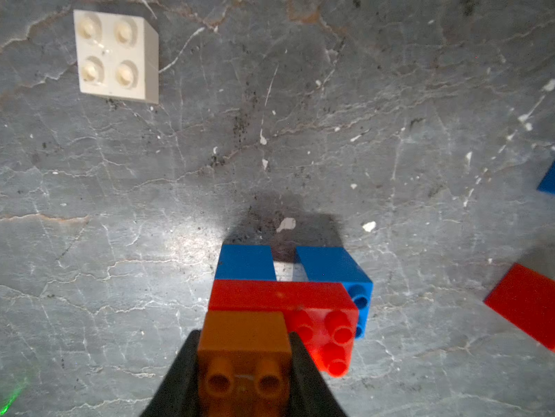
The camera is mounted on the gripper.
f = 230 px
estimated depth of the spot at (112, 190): 131 mm.
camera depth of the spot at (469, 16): 131 mm.
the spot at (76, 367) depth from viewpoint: 163 mm.
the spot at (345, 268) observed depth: 137 mm.
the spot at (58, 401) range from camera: 170 mm.
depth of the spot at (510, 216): 165 mm.
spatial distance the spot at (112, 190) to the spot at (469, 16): 211 mm.
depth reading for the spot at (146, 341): 163 mm.
